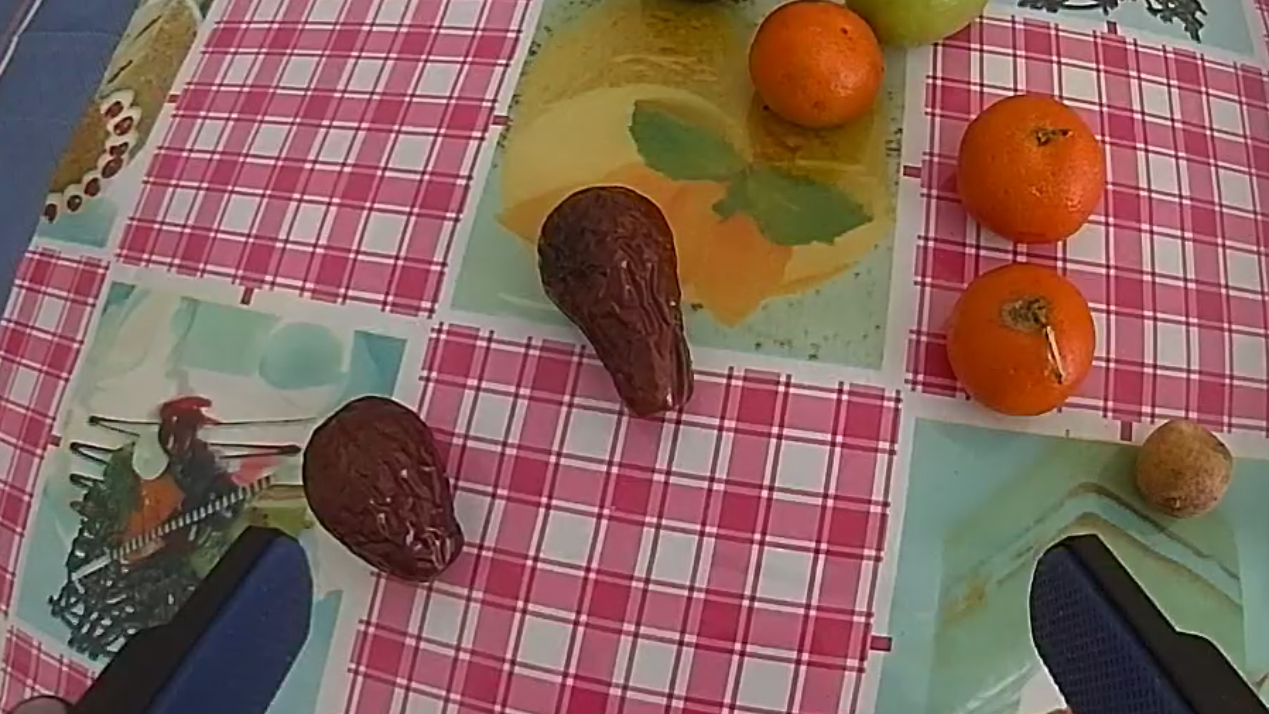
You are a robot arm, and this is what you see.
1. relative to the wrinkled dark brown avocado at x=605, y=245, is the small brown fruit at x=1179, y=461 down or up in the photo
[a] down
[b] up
a
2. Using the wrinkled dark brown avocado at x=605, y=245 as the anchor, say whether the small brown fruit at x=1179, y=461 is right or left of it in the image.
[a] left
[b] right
b
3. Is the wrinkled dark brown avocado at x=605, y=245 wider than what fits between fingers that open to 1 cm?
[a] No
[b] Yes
b
